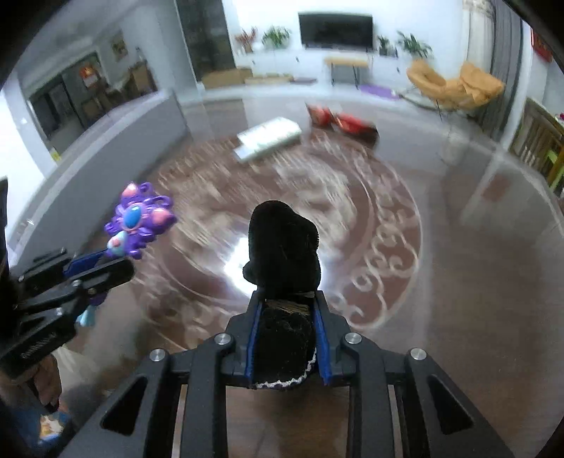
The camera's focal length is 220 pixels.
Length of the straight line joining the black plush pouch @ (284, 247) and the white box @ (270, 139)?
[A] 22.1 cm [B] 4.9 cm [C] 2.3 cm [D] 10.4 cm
[A] 22.1 cm
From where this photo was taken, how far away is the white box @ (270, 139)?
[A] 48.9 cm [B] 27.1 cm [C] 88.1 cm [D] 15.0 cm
[B] 27.1 cm
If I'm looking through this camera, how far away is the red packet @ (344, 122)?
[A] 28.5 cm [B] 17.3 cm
[A] 28.5 cm
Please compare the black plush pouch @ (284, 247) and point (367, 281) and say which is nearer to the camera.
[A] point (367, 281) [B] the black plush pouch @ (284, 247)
[B] the black plush pouch @ (284, 247)
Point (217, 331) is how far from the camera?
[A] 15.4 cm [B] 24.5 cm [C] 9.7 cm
[A] 15.4 cm
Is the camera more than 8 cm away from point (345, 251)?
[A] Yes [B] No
[A] Yes
